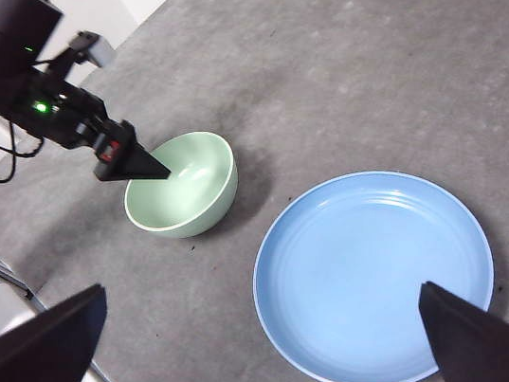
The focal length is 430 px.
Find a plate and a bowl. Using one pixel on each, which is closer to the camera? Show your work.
Plate: pixel (373, 276), depth ≈ 37.7 cm
Bowl: pixel (185, 186), depth ≈ 52.7 cm
Compare the depths: 37.7 < 52.7
Closer to the camera: plate
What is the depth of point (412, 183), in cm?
39.2
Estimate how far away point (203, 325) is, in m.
0.414
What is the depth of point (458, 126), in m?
0.438
